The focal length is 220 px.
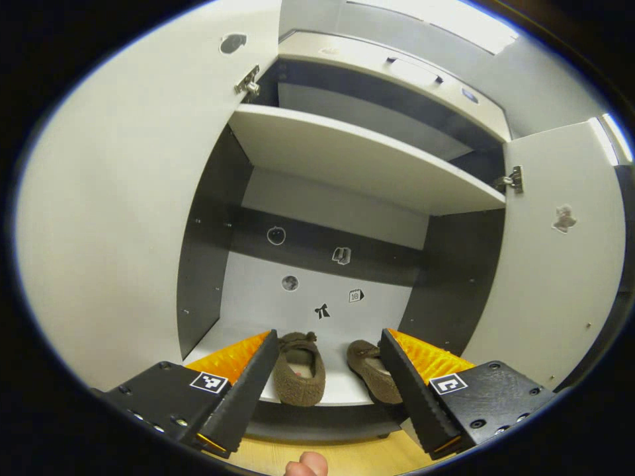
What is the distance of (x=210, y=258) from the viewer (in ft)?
1.153

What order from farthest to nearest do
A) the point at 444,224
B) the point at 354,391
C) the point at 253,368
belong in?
1. the point at 444,224
2. the point at 354,391
3. the point at 253,368

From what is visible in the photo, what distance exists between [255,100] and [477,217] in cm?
47.4

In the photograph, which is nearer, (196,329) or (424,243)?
(196,329)

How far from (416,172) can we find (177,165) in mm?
299

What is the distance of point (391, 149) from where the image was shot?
23.0 cm

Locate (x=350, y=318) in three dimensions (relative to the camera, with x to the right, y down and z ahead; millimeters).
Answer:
(86, 244, 524)

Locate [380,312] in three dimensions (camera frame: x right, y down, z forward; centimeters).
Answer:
(16.9, 23.4, 53.2)

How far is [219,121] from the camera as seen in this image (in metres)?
0.183

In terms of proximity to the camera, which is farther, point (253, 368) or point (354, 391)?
point (354, 391)

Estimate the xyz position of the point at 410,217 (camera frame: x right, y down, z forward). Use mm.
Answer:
(245, -64, 519)

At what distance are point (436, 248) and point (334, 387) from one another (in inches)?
17.03

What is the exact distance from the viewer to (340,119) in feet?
1.336

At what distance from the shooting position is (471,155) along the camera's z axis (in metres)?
0.360

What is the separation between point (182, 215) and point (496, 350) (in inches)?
18.97

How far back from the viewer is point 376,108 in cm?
33.1

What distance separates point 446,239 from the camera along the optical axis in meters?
0.442

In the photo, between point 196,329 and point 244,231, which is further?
point 244,231

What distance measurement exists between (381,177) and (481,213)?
0.231m

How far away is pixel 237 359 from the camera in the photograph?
0.098 m

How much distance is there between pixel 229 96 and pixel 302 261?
410 millimetres

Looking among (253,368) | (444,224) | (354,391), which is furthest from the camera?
(444,224)

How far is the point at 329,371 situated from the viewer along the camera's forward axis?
34.8cm
